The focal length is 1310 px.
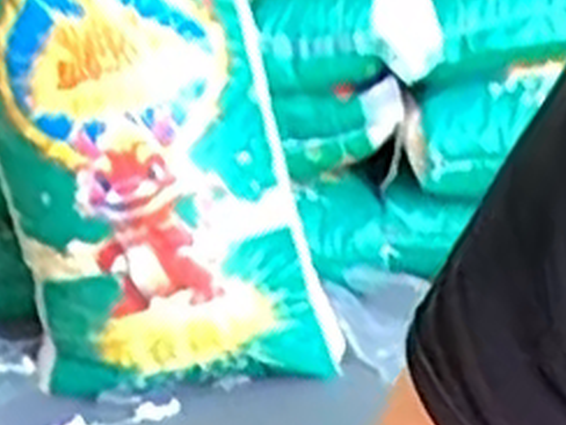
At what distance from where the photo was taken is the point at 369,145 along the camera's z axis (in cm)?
172.4

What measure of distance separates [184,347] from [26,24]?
395mm

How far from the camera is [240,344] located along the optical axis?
144.2 cm

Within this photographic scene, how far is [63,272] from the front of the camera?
1.456 meters

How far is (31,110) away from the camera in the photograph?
56.62 inches

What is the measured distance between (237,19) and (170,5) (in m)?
0.086

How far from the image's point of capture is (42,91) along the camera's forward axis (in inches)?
56.09

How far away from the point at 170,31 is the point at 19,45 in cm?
16.7

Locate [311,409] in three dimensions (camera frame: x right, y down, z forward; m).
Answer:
(0.032, 0.219, 1.446)

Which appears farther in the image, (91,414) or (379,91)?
(379,91)

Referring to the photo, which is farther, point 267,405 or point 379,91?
point 379,91

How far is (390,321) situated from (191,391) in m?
0.278

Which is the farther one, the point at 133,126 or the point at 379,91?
the point at 379,91

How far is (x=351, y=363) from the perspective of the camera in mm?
1502

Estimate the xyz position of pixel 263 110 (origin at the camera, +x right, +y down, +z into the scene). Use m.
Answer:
(-0.023, -0.116, 1.503)

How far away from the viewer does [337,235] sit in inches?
66.88

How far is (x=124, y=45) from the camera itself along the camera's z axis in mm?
1450

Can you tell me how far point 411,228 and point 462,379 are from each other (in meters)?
1.372

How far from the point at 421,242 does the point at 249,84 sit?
1.070 ft

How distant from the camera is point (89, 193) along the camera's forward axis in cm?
143.2

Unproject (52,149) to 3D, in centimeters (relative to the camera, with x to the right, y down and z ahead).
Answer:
(-25.4, -6.9, 143.3)
